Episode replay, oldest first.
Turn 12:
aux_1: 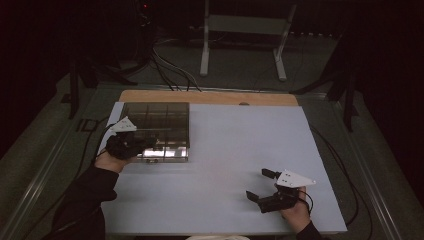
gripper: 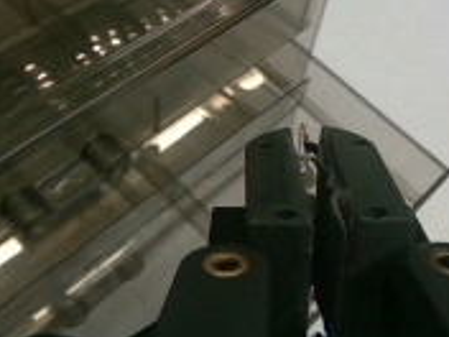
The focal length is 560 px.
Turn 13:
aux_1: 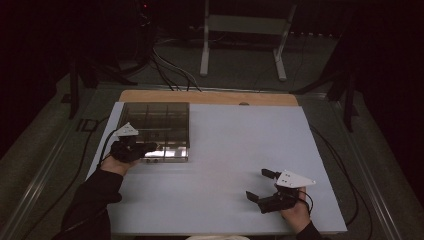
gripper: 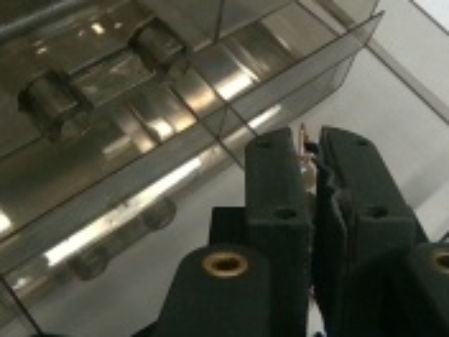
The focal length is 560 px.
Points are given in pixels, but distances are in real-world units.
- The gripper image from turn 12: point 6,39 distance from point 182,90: 0.071 meters
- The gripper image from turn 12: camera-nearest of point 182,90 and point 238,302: point 238,302
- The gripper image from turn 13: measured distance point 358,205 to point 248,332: 0.029 meters
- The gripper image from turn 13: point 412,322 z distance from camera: 0.070 meters
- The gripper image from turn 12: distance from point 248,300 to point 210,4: 0.121 meters
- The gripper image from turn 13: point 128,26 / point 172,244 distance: 0.093 meters
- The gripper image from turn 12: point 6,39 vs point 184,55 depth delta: 0.035 meters
